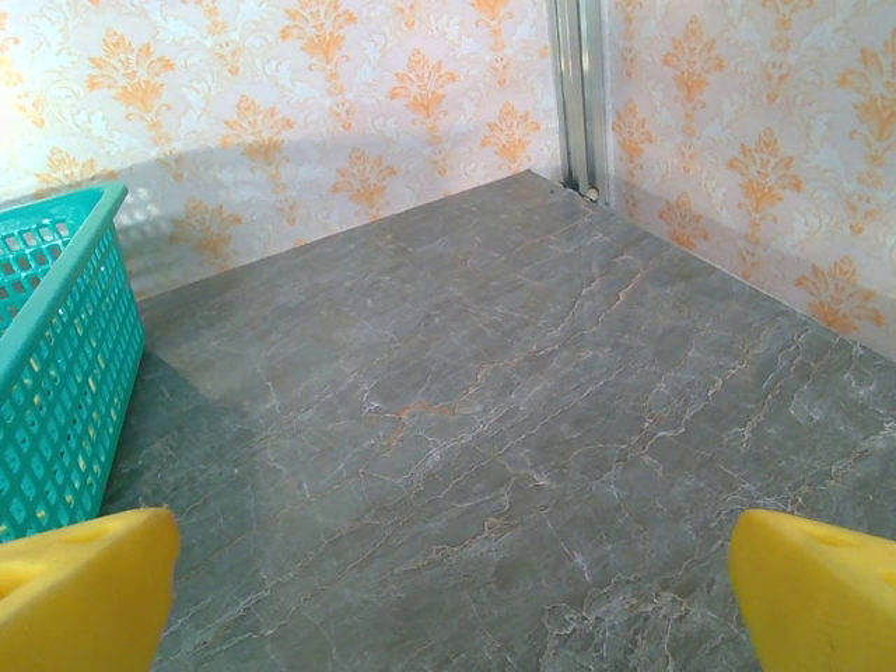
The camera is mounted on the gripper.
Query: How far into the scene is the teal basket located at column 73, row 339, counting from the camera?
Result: 0.249 meters
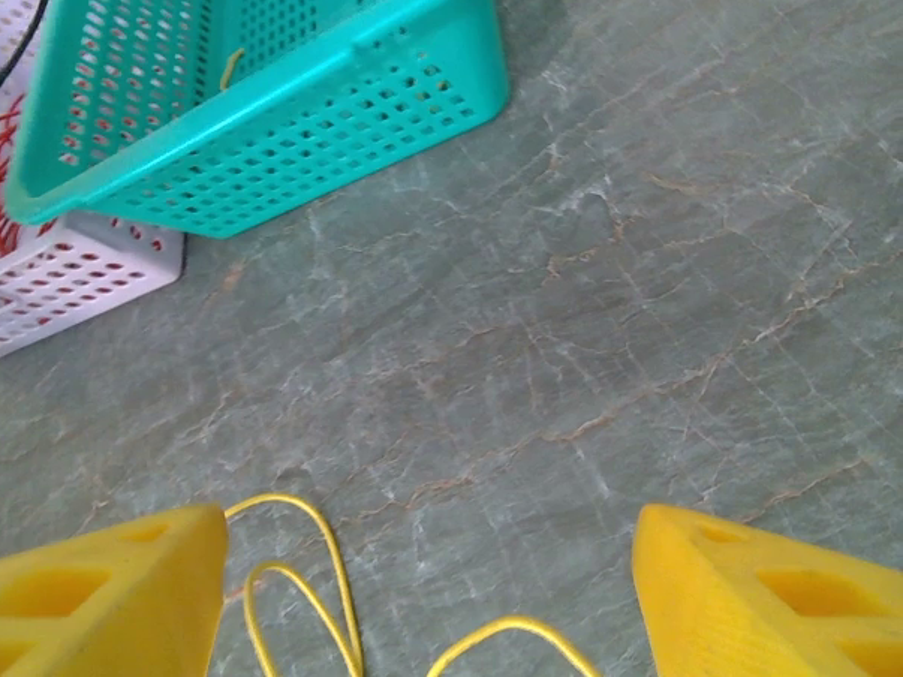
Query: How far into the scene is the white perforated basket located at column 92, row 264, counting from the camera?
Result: 0.329 meters
